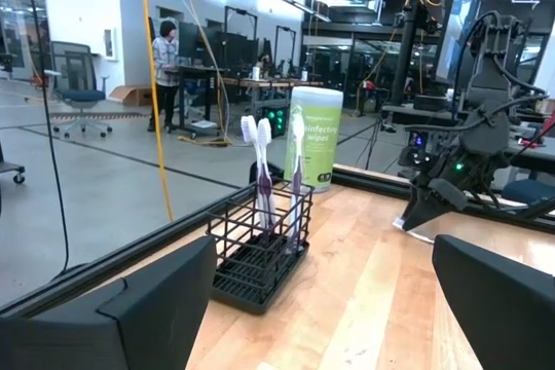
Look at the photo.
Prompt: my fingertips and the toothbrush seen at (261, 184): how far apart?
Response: 29.5 cm

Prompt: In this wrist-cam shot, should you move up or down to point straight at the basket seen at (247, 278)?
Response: down

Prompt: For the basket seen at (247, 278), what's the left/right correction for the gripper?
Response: 6.3 cm to the left

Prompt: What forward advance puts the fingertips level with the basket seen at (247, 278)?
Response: 22.8 cm

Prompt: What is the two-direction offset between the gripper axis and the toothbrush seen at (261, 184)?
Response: 4.8 cm to the left and 7.7 cm down

